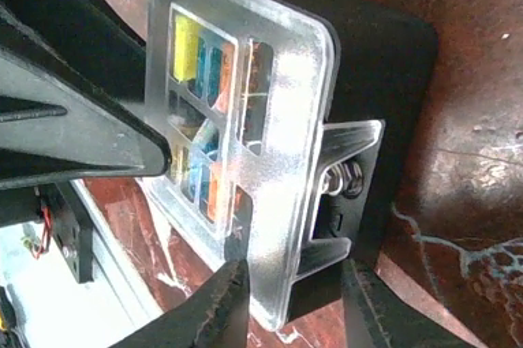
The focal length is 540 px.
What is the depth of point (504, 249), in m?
0.12
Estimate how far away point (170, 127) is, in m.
0.16
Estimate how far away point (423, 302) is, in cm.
14.9
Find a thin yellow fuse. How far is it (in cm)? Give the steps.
Location: (185, 48)
Opposite edges: (183, 81), (188, 18)
Apparent size = sqrt((188 - 183)^2 + (81 - 18)^2) = 63 px
Actual size ≈ 1.7 cm
Depth = focal length * actual size / apparent size = 540 * 1.7 / 63 = 14.6 cm
